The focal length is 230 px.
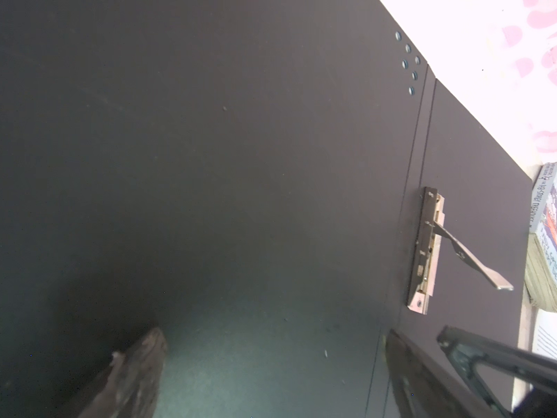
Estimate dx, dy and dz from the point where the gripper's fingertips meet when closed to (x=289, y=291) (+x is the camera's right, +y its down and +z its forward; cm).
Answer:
(0.9, -0.8, 3.7)

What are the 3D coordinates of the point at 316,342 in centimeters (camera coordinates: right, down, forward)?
(2.2, 7.4, 14.0)

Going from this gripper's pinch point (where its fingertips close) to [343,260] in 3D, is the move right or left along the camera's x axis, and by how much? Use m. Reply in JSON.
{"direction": "right", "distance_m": 0.045}

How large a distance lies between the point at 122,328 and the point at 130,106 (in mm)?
83

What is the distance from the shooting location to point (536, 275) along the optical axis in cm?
33.2

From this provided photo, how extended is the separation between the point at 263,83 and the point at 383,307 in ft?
0.537

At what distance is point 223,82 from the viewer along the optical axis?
0.115 meters

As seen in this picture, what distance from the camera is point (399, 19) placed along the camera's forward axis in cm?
20.3

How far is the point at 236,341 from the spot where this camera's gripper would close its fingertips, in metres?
0.028

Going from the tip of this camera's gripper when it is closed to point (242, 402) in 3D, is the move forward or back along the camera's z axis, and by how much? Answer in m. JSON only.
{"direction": "forward", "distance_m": 0.021}

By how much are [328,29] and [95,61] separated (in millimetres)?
135

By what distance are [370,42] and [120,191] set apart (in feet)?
0.633

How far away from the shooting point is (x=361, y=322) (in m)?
0.161

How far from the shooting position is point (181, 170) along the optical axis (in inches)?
4.06

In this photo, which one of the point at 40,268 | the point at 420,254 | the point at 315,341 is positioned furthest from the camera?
the point at 420,254

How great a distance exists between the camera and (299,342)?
0.438ft

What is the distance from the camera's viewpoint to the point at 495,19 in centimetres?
32.2

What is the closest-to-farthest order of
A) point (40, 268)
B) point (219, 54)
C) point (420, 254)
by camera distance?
point (40, 268) → point (219, 54) → point (420, 254)

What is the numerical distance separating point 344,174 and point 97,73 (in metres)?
0.136

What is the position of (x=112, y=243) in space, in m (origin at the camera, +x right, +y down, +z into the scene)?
(-0.065, 0.012, 0.089)

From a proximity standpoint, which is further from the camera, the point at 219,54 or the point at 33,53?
the point at 219,54

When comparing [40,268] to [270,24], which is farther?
[270,24]

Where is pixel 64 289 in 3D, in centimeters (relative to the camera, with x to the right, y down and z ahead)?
(-7.6, 2.7, 8.1)

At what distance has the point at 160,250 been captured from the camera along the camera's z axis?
98mm

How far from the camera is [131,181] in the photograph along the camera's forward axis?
0.093 metres

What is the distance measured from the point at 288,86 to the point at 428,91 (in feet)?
0.526
